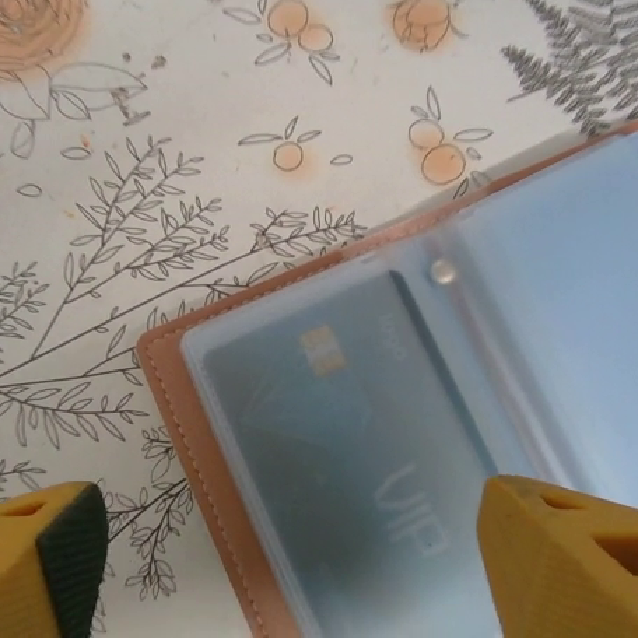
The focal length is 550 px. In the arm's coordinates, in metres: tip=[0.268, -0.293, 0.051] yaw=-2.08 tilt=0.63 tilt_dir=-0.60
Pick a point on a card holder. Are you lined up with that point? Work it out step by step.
Card holder: at (343, 413)
Going straight down, the gripper lands at: (281, 480)
Offset right in the image ≈ 0.015 m
Offset up in the image ≈ 0.015 m
Image right, in the arm's axes = (cos(yaw), sin(yaw)) = (cos(-2.08), sin(-2.08)) = (-0.487, -0.873)
Image up, in the arm's axes = (-sin(yaw), cos(yaw)) = (0.873, -0.487)
Move = offset right × image right + offset up × image up = 0.015 × (-0.487, -0.873) + 0.015 × (0.873, -0.487) = (0.006, -0.020) m
Target = tip + move = (0.268, -0.293) + (0.006, -0.020) = (0.274, -0.313) m
Distance to move = √(0.006² + (-0.020)²) = 0.021 m
Lined up (within 0.02 m)? 0.021 ≥ 0.02, so no
